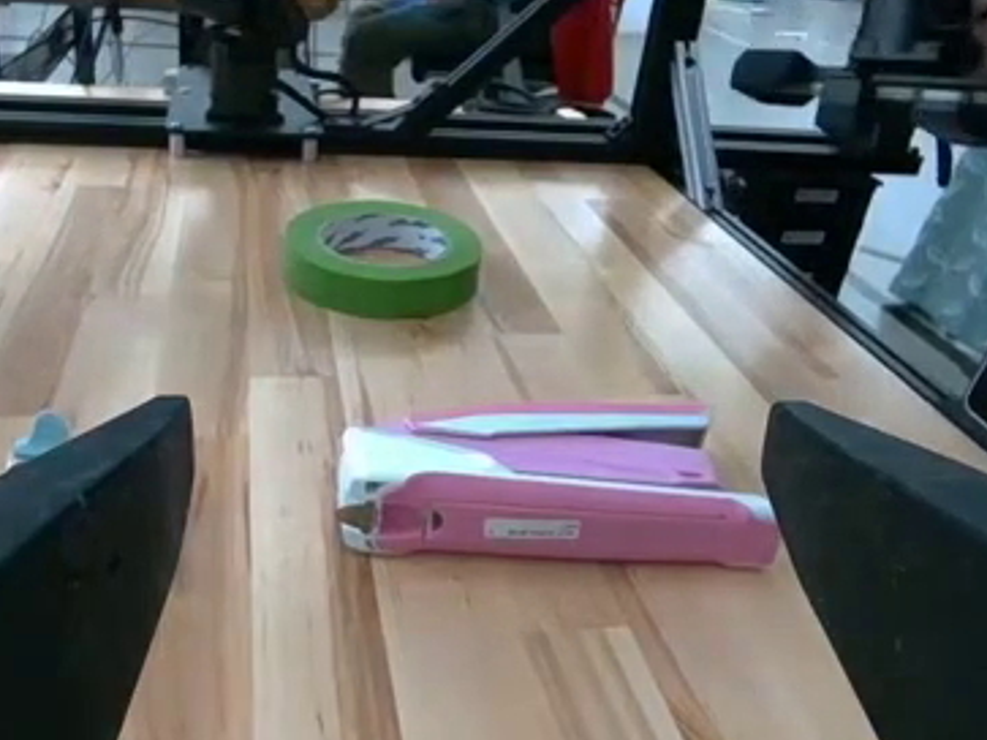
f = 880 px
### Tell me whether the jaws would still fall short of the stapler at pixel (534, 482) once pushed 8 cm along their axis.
yes

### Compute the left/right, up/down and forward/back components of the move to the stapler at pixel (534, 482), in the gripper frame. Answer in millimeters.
right by 35, down by 121 and forward by 193

